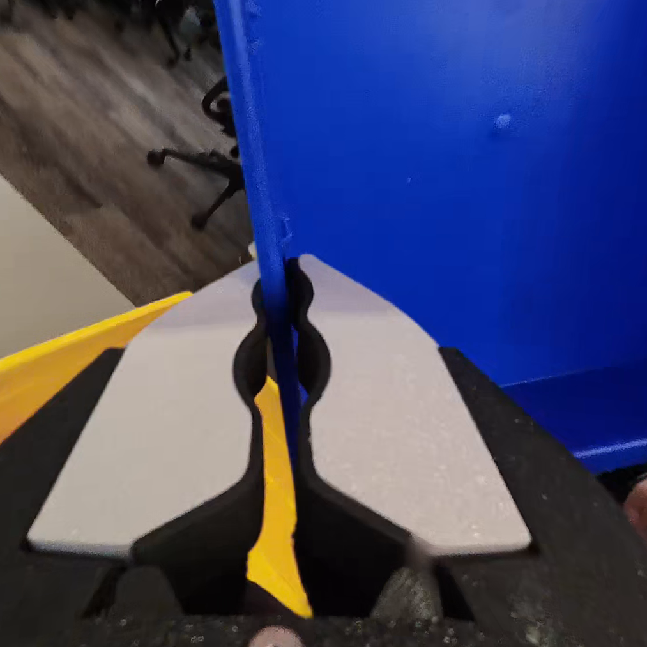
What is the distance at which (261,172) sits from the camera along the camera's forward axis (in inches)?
4.16

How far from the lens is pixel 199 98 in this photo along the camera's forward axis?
124.21 inches

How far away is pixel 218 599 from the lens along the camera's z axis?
31.0cm

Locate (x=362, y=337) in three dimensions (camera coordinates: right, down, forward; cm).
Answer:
(0.7, 0.2, 9.9)

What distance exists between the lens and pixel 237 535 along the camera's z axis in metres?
0.07

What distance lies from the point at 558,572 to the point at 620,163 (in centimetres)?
20.4

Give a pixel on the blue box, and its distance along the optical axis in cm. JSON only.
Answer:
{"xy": [501, 87], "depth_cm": 19.3}

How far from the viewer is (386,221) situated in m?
0.21

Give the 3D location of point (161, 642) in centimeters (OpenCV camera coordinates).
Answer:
(-1.6, 3.1, 5.0)

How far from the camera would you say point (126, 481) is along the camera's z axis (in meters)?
0.07

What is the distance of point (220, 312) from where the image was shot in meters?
0.10

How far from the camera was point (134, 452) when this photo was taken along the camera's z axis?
2.89 inches

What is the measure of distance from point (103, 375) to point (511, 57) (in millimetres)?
181
